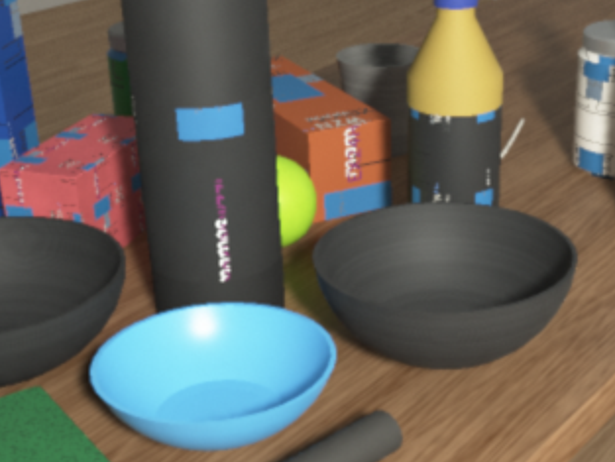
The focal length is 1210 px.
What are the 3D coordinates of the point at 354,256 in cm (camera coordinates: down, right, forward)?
(1.7, 3.1, 80.5)

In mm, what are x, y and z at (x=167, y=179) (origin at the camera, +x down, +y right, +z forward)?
(-31, -86, 759)

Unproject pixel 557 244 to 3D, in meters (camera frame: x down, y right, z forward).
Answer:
(0.009, 0.160, 0.772)

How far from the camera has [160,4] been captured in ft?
2.337

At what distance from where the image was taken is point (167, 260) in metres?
0.785

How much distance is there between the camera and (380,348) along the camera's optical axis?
71.9cm

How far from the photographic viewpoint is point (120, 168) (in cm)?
91.6

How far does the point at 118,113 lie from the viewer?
1015 millimetres

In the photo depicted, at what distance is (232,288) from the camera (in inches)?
30.87

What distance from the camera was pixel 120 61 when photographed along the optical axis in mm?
990

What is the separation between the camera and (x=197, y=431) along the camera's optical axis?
2.069 feet

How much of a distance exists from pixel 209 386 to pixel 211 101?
6.70 inches

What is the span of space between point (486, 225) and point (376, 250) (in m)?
0.077

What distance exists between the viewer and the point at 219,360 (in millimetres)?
743
